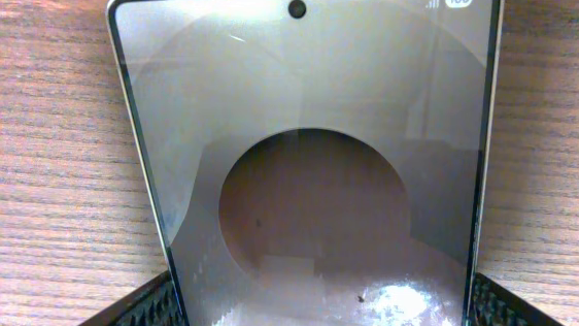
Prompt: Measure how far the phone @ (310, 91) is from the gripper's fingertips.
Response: 5.6 cm from the fingertips.

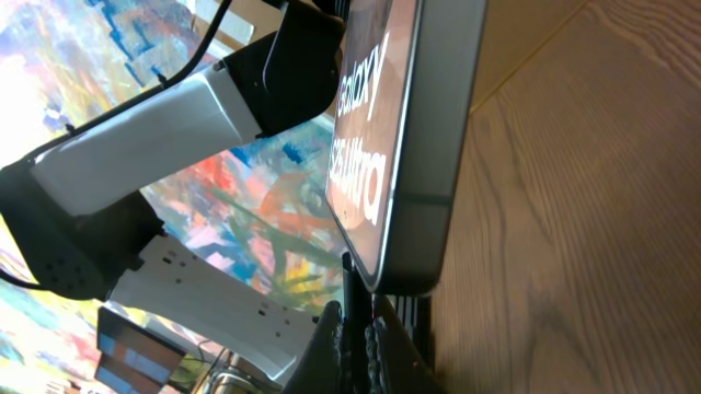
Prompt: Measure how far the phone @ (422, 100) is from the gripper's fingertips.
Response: 7.1 cm from the fingertips.

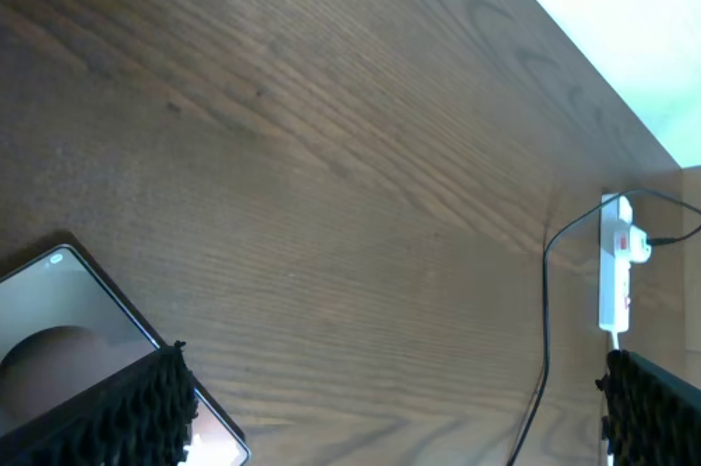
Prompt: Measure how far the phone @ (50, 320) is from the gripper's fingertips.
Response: 21.6 cm from the fingertips.

